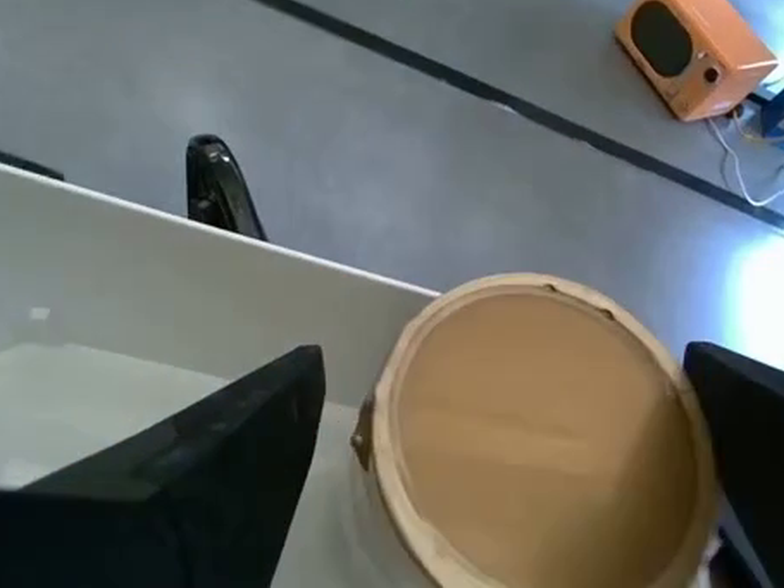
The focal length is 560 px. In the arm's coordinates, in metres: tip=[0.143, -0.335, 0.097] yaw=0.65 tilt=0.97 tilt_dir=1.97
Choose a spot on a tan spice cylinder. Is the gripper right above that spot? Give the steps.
Tan spice cylinder: at (528, 419)
Spot straight below the gripper: (501, 371)
Error right in the picture ~ 0.004 m
Error up in the picture ~ -0.009 m
Picture right, in the arm's axes = (cos(yaw), sin(yaw)) = (cos(0.65), sin(0.65)) = (0.796, 0.605)
Picture up, in the arm's axes = (-sin(yaw), cos(yaw)) = (-0.605, 0.796)
Move = error right * picture right + error up * picture up = 0.004 * (0.796, 0.605) + (-0.009) * (-0.605, 0.796) = (0.009, -0.005) m
Goal = tip + move = (0.143, -0.335) + (0.009, -0.005) = (0.152, -0.340) m
Distance to move = sqrt(0.009**2 + (-0.005)**2) = 0.010 m
Lined up (within 0.02 m)? 0.010 < 0.02, so yes
